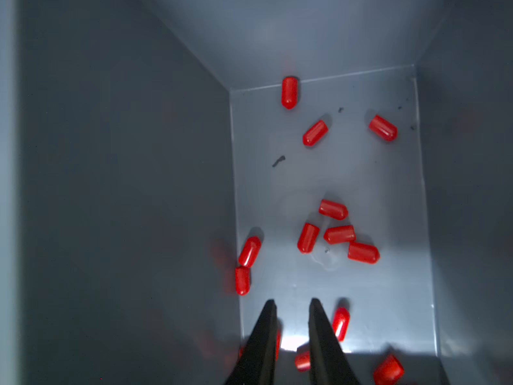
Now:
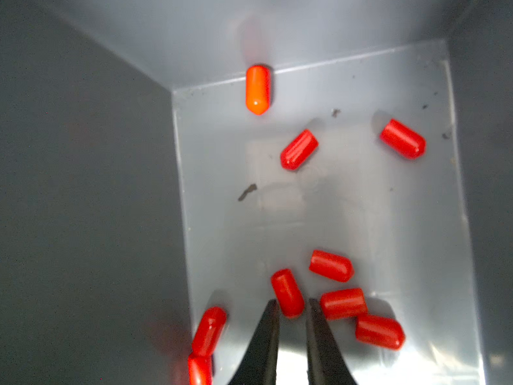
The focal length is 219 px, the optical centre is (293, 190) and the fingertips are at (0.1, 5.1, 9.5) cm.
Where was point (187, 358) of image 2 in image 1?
[234, 269]
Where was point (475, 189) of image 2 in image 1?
[428, 161]
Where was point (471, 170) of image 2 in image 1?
[426, 149]
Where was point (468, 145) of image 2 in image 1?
[426, 134]
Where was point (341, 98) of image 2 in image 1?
[344, 100]
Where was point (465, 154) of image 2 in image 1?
[424, 140]
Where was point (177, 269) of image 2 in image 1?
[230, 210]
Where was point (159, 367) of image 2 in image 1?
[214, 272]
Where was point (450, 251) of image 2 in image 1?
[412, 202]
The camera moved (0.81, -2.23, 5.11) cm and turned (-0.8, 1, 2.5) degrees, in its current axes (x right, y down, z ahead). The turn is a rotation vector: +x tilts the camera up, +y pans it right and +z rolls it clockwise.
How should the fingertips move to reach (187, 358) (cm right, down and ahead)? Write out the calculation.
Same point in image 1: (234, 269)
Lens distortion: small
Without the rotation = (234, 269) rotated by (0.8, -1, -2.5) degrees = (234, 269)
Disparity in y = 269 - 358 = -89 px
Pixels from centre = 269 - 190 = 79 px
Depth = (focal length · move down - pixels from centre · move ahead) / disparity = (219 · (-2.23) - 79 · 5.11) / (-89) = (-488.37 - 403.69) / (-89) = -892.06 / (-89) = 10.0 cm
Right of the camera ≈ -4.9 cm
Down from the camera ≈ 7.2 cm
From the fingertips = (right, down, depth) - fingertips = (-4.9, 7.2, 10.0) - (0.1, 5.1, 9.5) = (-5.0, 2.1, 0.5) cm
Between the fingers? no
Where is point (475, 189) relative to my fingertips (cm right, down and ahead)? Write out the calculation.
Same point in image 1: (428, 161)
Lens distortion: small
Without the rotation = (428, 161) rotated by (0.8, -1, -2.5) degrees = (422, 152)
Disparity in x = 422 - 475 = -53 px
Pixels from centre = 422 - 293 = 129 px
Depth = (focal length · move right - pixels from centre · move ahead) / disparity = (219 · 0.81 - 129 · 5.11) / (-53) = (177.39 - 659.19) / (-53) = -481.8 / (-53) = 9.1 cm
Right of the camera = (x - centre x) · depth / focal length = (475 - 293) · 9.1 / 219 = 7.6 cm
Down from the camera = (y - centre y) · depth / focal length = (189 - 190) · 9.1 / 219 = 0.0 cm
From the fingertips = (right, down, depth) - fingertips = (7.6, 0.0, 9.1) - (0.1, 5.1, 9.5) = (7.5, -5.1, -0.4) cm
Between the fingers? no
